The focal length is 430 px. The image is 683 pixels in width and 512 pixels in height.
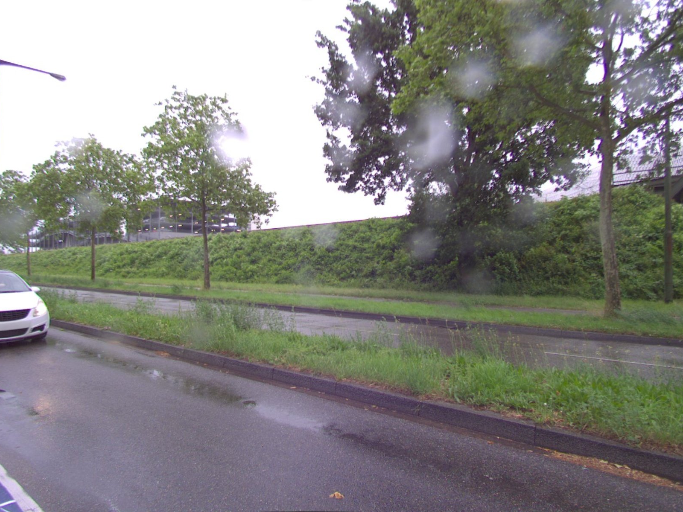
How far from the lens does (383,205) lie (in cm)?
2375

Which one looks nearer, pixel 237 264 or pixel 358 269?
pixel 358 269

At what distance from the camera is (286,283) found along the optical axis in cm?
3383

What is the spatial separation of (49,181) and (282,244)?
19210mm

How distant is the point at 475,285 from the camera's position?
959 inches

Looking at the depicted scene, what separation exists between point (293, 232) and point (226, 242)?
9.71 meters

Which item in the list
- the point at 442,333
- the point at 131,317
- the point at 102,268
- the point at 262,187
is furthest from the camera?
the point at 102,268

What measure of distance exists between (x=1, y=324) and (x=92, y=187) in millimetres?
26940

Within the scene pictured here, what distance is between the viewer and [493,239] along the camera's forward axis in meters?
24.7

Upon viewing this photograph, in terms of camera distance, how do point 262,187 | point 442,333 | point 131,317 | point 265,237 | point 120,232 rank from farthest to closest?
point 265,237 > point 120,232 > point 262,187 > point 442,333 > point 131,317

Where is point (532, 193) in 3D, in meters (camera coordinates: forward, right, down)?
(24.82, 10.70, -3.40)

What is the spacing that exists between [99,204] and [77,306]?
20.4 metres

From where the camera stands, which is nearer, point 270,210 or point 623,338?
point 623,338

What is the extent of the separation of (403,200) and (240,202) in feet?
163

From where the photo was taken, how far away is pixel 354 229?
125 ft

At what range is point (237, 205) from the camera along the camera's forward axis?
892 inches

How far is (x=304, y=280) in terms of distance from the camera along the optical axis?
3299 centimetres

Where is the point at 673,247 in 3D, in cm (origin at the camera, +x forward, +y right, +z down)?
(1813, 1324, -34)

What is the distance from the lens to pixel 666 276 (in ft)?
65.4

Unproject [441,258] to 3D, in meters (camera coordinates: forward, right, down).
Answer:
(26.34, 5.98, 0.16)

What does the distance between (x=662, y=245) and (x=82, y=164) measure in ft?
125

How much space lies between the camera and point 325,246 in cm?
3575

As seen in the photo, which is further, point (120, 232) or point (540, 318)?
point (120, 232)
